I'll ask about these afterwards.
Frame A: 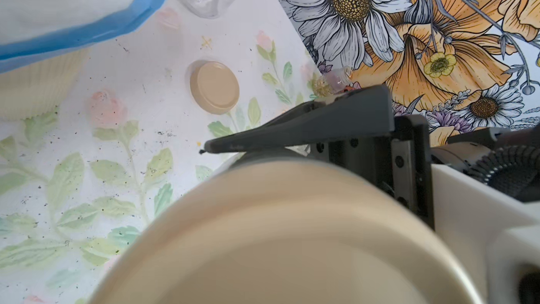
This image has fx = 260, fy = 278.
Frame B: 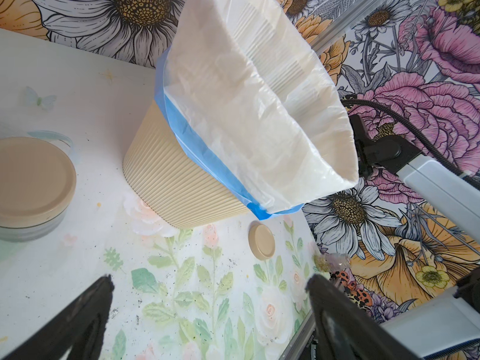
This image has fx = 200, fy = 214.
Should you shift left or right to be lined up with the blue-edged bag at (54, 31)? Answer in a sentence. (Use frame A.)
That's left.

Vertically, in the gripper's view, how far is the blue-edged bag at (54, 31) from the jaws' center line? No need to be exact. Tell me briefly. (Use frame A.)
Just 0.08 metres up.

